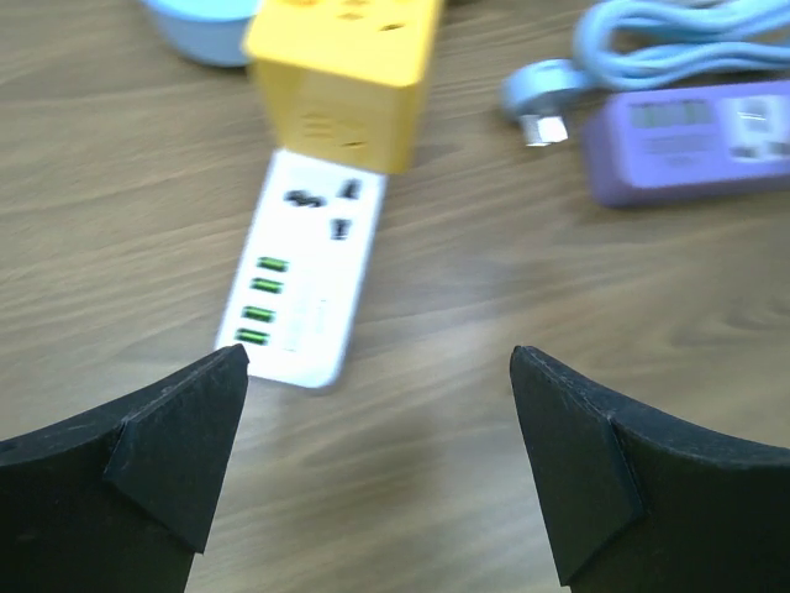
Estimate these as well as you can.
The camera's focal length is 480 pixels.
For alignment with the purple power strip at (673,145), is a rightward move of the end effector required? yes
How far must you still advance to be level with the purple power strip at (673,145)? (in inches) 4.9
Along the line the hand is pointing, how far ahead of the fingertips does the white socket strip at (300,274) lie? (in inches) 2.1
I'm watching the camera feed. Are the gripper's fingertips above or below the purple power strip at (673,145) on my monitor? below
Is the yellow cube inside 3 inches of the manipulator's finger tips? no
